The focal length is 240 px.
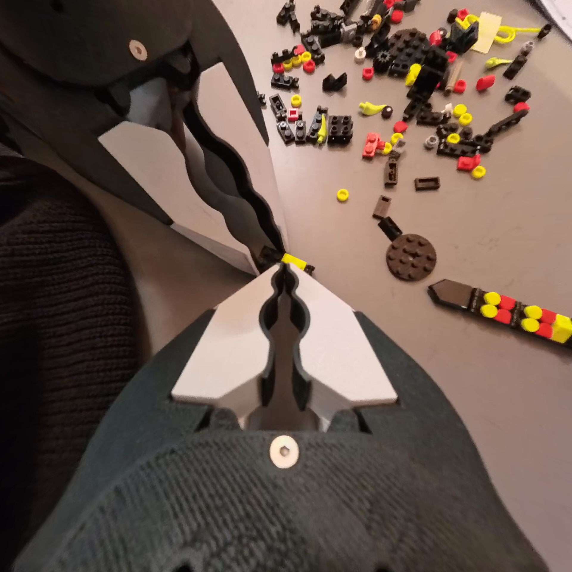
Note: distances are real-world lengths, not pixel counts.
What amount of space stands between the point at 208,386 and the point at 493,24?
0.311 m

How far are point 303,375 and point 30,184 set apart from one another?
0.683 feet

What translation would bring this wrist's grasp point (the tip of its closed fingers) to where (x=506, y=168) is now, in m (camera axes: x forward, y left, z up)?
(0.016, -0.155, 0.068)

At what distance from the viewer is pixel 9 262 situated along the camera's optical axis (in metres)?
0.126

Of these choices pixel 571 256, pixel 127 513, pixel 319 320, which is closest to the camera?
pixel 127 513

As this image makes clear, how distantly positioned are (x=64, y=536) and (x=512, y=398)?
20.9 cm

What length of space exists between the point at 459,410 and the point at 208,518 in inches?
6.53

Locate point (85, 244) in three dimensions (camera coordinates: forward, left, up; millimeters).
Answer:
(155, 129, 27)

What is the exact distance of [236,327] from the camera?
8.7cm

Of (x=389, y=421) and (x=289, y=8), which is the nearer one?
(x=389, y=421)

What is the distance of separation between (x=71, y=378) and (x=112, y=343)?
0.97 inches

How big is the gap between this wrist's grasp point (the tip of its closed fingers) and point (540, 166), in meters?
0.191

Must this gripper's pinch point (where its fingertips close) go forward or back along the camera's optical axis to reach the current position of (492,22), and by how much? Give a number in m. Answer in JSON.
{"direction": "forward", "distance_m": 0.030}

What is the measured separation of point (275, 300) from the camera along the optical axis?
103 millimetres

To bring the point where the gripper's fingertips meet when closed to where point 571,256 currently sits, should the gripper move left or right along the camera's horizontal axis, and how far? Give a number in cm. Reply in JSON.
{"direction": "right", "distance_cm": 18.7}

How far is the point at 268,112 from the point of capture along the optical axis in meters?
0.187

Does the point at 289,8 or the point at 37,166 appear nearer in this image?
the point at 37,166

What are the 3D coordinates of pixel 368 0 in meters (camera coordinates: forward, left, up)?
(0.192, -0.066, 0.229)

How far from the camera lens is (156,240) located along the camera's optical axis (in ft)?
0.581

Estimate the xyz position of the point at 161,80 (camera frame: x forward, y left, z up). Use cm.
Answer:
(11.2, 5.8, 9.6)

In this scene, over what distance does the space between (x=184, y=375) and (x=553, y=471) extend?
0.707 ft

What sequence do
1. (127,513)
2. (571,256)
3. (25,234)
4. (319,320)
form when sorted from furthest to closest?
(571,256) → (25,234) → (319,320) → (127,513)

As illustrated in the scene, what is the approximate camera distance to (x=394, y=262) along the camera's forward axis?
162mm

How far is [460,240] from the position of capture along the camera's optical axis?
164mm

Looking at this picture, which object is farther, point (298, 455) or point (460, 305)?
point (460, 305)

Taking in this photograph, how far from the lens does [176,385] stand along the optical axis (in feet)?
0.219

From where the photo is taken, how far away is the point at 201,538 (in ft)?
0.129
